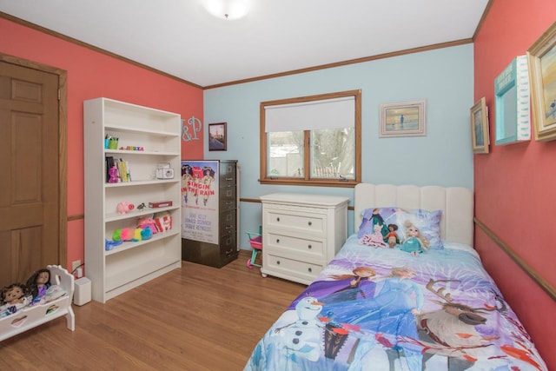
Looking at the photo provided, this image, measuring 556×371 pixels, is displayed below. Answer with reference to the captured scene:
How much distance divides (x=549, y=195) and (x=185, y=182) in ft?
11.3

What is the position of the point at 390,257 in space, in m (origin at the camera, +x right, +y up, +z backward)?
(0.88, -0.56, -2.16)

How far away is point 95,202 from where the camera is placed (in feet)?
8.73

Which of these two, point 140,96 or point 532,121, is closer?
point 532,121

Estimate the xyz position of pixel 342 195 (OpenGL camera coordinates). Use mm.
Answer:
(769, -124, -3285)

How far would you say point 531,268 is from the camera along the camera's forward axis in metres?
1.35

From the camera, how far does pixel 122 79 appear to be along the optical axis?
3133mm

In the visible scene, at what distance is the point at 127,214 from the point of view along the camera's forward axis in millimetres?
2926

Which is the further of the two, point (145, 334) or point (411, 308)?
point (145, 334)

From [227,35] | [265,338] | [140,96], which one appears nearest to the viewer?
[265,338]

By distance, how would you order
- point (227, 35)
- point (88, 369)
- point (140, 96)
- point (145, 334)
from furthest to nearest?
1. point (140, 96)
2. point (227, 35)
3. point (145, 334)
4. point (88, 369)

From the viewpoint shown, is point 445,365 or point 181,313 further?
point 181,313

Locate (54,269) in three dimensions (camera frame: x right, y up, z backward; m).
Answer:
(-1.90, -0.72, -2.35)

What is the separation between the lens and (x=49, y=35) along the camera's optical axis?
249 centimetres

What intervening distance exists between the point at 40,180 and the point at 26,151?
0.27 meters

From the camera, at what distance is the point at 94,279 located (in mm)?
2674

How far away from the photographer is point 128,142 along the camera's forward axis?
3129 millimetres

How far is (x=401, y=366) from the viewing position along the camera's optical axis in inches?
39.7

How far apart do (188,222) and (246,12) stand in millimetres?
2566

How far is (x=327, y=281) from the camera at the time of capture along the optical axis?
1.73m

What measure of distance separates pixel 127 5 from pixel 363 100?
7.85 ft

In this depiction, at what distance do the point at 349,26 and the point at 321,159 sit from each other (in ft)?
4.93

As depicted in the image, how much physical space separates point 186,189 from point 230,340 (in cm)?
212
